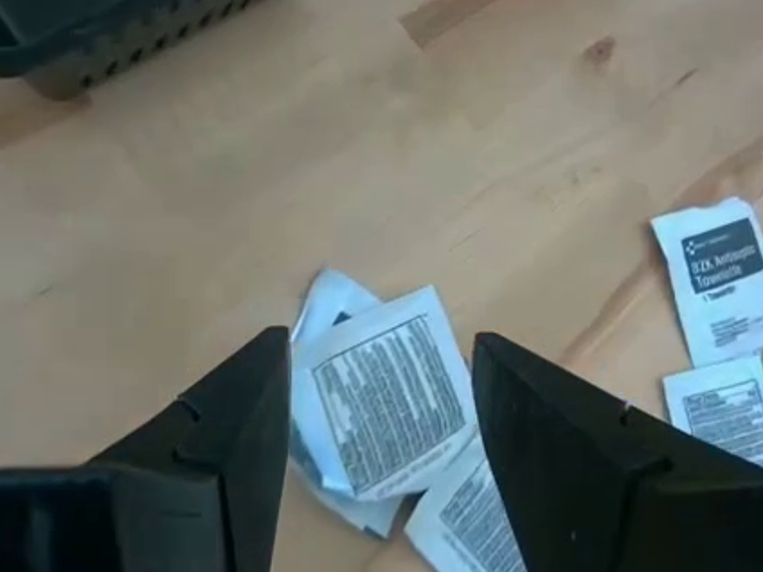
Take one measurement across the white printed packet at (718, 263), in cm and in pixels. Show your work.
True span ~ 5.4 cm
Opposite edges: (702, 208), (744, 353)
Span in the image = sqrt((744 - 702)**2 + (353 - 208)**2) = 151 px
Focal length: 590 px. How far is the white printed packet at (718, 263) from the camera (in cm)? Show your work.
Depth = focal length * true span / span in the image = 590 * 5.4 / 151 = 21.1 cm
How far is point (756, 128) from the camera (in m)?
0.232
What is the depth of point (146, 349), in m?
0.147
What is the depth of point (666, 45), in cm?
22.4
